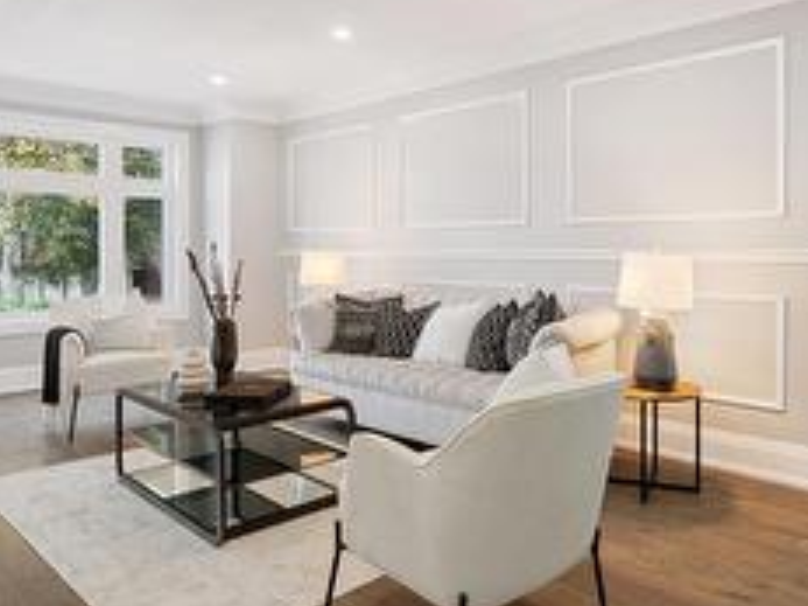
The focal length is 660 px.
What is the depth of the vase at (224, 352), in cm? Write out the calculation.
Endpoints: (223, 317), (223, 386)
Real size ≈ 33.6 cm
Size in pixels = 386 − 317 = 69 px
Distance = focal length × real size / size in pixels = 660 × 33.6 / 69 = 321.4 cm
